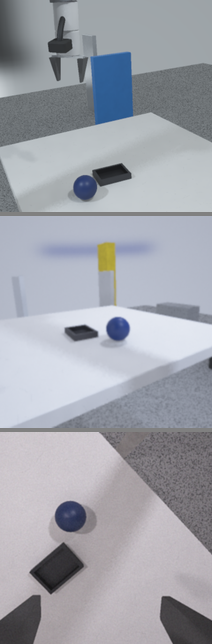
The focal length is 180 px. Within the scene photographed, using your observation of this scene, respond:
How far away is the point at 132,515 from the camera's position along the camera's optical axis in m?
0.425

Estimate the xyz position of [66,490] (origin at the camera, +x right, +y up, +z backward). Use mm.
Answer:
(-89, 108, -390)

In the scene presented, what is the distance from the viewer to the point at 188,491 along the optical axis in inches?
52.81

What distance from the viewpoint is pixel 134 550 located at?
442 millimetres

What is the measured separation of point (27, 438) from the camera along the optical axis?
0.356 metres

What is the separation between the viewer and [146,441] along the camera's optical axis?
1.225 meters

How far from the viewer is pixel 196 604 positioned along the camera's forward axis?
49.7cm

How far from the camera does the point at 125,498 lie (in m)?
0.414

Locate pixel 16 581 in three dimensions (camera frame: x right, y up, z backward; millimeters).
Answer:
(-213, -102, -412)

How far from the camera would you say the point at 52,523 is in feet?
1.309

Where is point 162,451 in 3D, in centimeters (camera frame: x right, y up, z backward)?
(39.5, 61.2, -125.6)

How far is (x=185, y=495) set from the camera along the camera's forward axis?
1.344m
